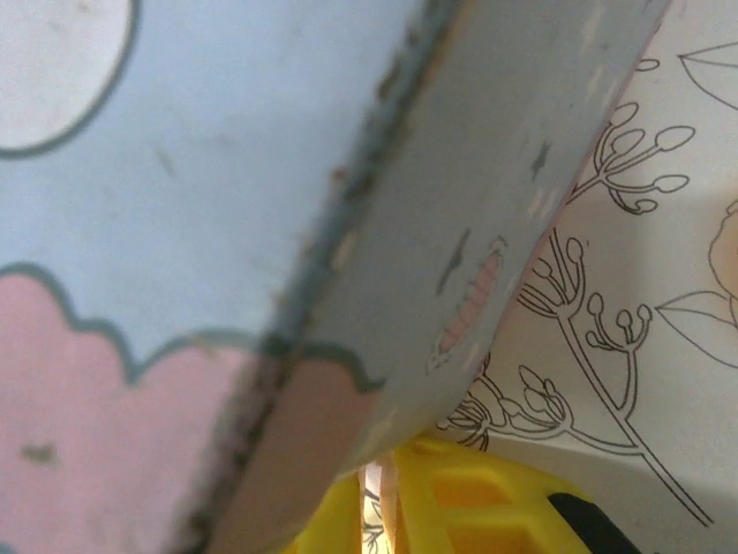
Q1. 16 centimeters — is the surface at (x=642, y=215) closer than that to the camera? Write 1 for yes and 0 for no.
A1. 1

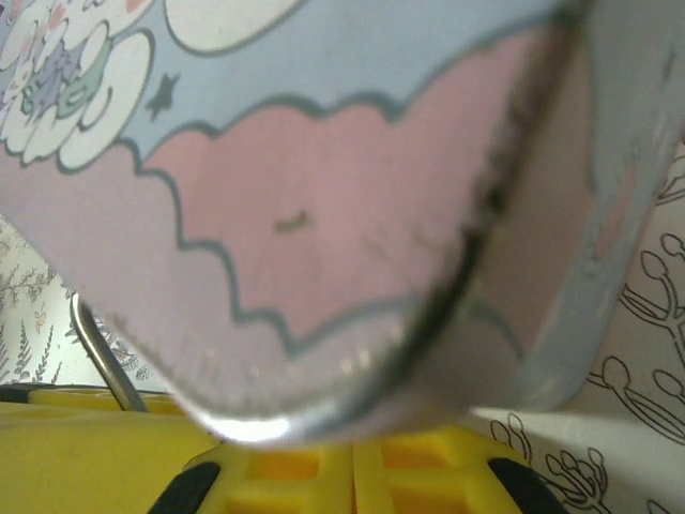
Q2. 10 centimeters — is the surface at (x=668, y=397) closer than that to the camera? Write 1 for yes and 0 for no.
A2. 1

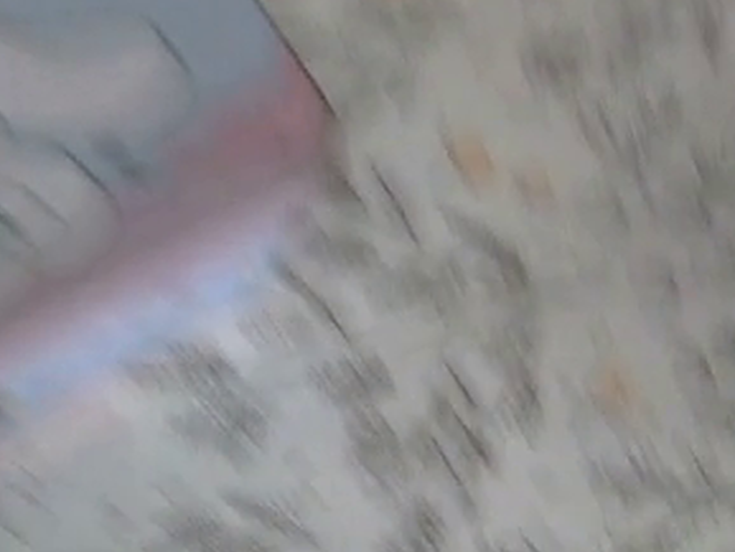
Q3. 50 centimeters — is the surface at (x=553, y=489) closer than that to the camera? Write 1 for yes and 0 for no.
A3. 1

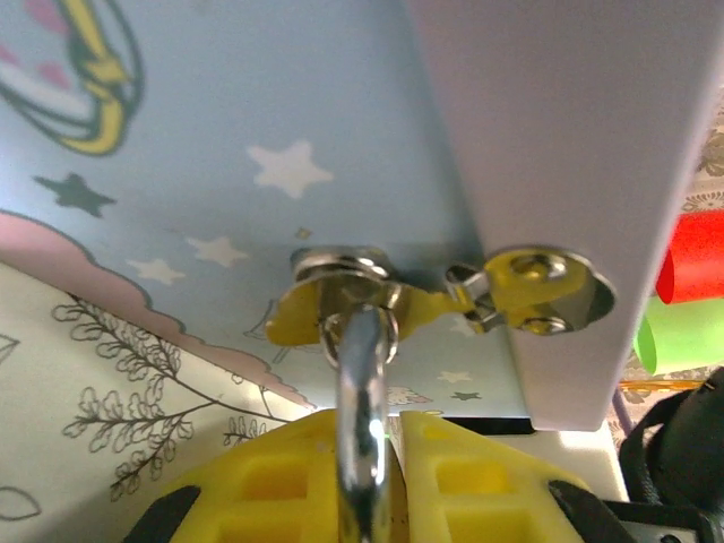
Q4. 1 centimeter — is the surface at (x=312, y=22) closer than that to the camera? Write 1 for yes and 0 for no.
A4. 0

